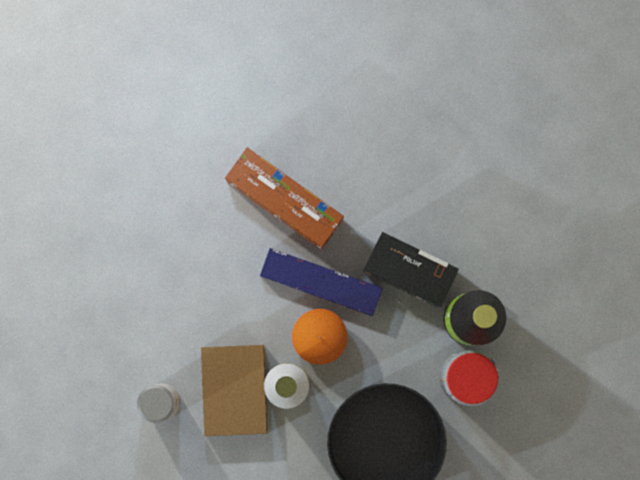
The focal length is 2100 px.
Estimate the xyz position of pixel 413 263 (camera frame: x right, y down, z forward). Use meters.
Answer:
(0.134, 0.034, 3.011)

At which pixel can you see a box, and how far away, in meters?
(410, 270), 3.010 meters

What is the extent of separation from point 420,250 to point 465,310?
0.178 metres

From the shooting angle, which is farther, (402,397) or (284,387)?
(402,397)

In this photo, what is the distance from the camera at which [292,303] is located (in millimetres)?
3084

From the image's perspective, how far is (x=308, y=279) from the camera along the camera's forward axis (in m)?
3.050

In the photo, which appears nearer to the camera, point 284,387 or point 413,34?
point 284,387

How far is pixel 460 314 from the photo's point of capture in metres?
2.873

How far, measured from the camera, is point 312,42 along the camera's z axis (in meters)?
3.104

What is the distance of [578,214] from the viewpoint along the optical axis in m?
3.091

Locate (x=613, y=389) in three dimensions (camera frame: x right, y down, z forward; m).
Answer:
(0.430, 0.219, 3.077)

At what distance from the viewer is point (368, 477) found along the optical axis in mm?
3067

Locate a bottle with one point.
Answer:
(286, 385)

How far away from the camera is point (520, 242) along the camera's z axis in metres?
3.089

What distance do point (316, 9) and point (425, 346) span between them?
52.2cm

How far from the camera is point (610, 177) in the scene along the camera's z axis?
3.093 metres

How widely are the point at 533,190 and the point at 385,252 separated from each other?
0.252 m

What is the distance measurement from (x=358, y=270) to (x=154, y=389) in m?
0.361
